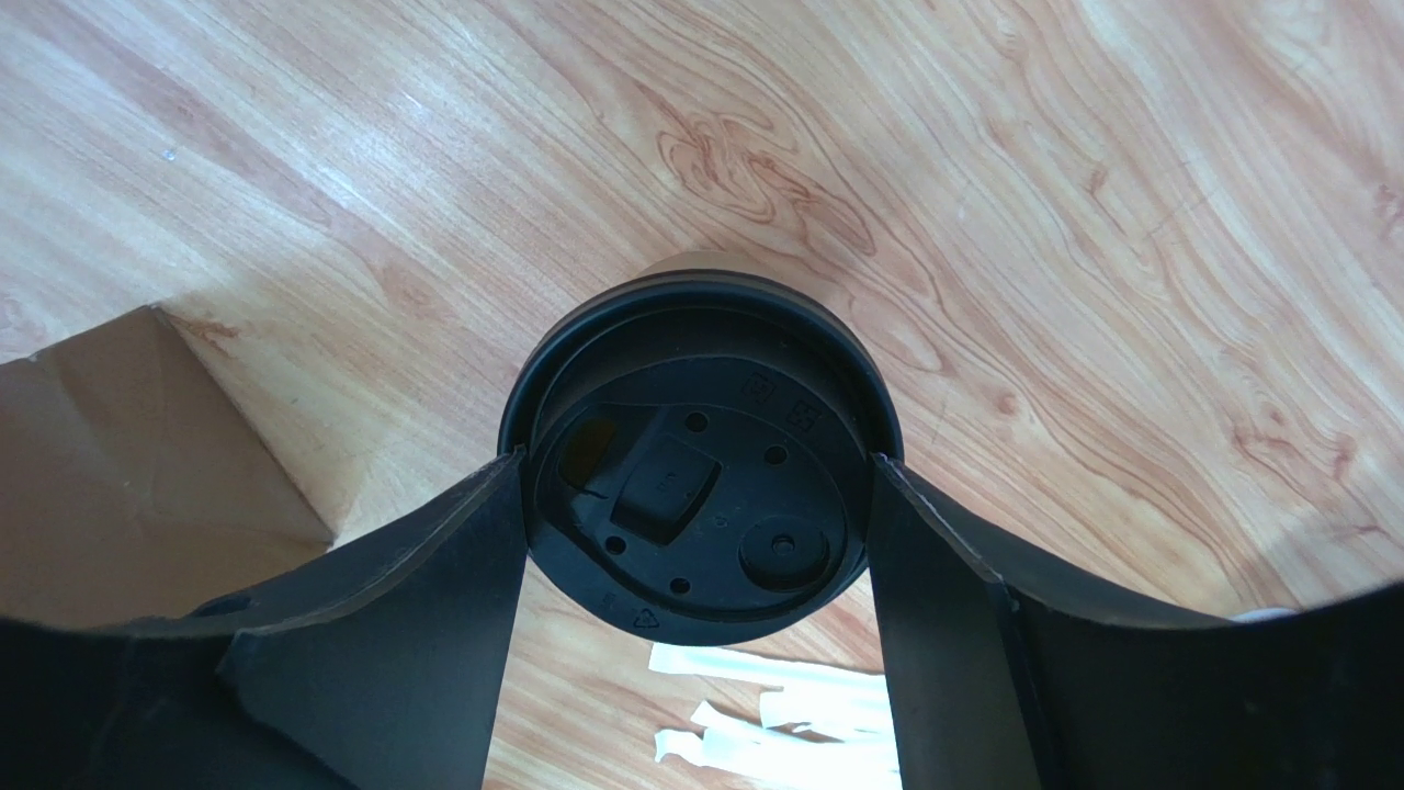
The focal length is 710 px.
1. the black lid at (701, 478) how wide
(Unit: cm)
7.6 cm.
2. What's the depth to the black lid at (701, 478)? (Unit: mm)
140 mm.
